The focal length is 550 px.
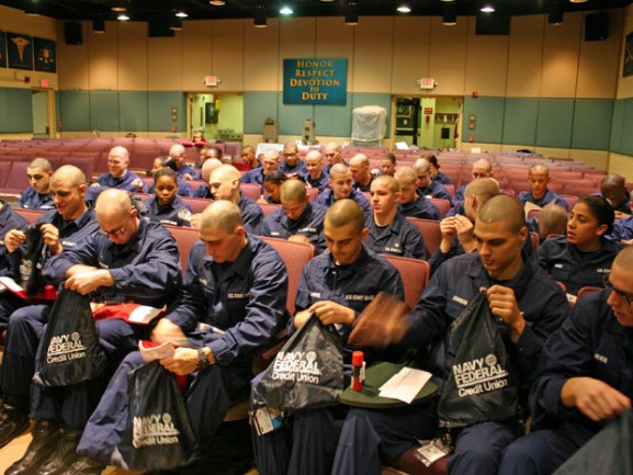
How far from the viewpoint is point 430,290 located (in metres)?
2.39

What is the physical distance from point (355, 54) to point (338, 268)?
14261 millimetres

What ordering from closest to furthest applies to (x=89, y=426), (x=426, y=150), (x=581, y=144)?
(x=89, y=426), (x=426, y=150), (x=581, y=144)

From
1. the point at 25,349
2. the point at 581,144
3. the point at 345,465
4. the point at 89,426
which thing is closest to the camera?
the point at 345,465

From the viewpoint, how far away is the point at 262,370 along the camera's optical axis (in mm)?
2628

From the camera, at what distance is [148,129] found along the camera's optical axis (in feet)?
56.3

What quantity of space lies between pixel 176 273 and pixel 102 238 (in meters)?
0.55

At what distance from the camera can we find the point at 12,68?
15.1 m

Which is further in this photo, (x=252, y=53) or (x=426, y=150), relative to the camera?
(x=252, y=53)

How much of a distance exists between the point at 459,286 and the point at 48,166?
3.83 meters

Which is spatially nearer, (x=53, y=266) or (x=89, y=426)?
(x=89, y=426)

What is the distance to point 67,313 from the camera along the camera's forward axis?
2436mm

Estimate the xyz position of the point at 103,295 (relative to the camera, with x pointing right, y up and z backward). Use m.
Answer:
(-1.07, -0.29, -2.77)

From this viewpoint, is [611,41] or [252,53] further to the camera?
[252,53]

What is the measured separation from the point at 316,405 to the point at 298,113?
14715 millimetres

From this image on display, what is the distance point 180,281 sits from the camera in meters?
2.82

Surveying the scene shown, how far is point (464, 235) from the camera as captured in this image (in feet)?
10.3

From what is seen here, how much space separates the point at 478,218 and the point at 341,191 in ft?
8.83

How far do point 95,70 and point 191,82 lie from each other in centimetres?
315

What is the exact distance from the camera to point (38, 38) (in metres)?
16.2

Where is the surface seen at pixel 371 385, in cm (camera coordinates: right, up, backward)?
(21, -56, -210)

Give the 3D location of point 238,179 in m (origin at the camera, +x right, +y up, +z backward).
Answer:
(-0.62, 0.46, -4.41)

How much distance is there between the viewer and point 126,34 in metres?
17.0
